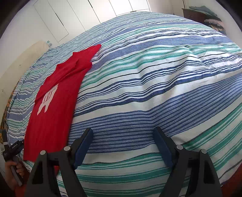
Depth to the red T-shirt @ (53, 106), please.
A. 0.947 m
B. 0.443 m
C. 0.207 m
C
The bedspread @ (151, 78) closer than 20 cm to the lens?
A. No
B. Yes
B
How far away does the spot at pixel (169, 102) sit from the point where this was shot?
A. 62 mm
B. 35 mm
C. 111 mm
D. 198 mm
C
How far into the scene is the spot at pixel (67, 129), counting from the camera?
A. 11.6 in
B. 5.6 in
B
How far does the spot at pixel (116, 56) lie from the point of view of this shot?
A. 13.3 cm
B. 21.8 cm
B
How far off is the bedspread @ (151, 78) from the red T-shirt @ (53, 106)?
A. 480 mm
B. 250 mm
B
